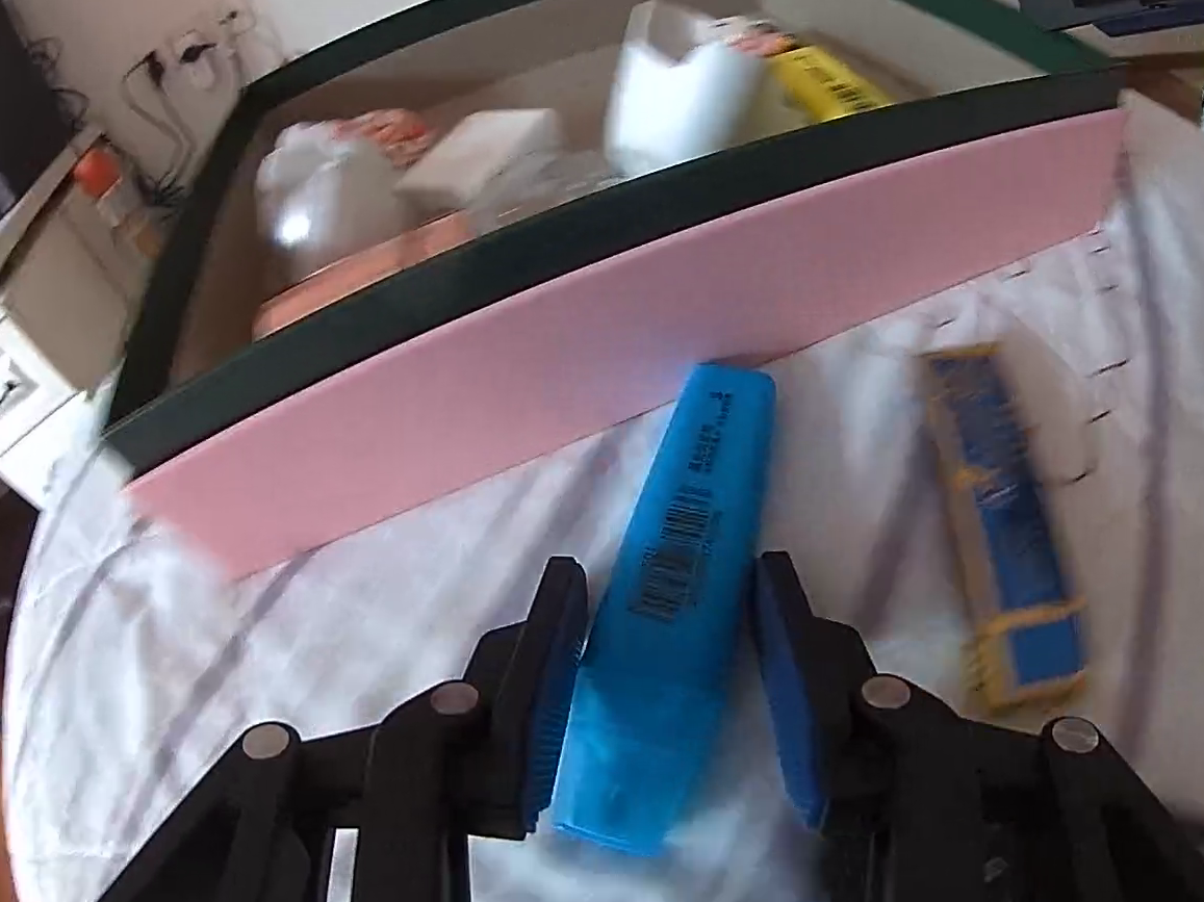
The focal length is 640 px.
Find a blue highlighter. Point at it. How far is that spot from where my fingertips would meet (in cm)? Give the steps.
Where the fingertips would meet: at (660, 577), depth ~ 13.1 cm
Blue highlighter: at (656, 671), depth ~ 9.6 cm
Forward = object depth - fingertip depth = 9.6 - 13.1 = -3.5 cm
Right of the fingertips ~ -0.1 cm
Down from the fingertips ~ 0.7 cm
Distance = sqrt(forward**2 + right**2 + down**2) = sqrt((-3.5)**2 + (-0.1)**2 + 0.7**2) = 3.6 cm
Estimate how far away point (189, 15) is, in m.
0.75
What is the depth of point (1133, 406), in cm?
13.2
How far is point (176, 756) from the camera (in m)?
0.11
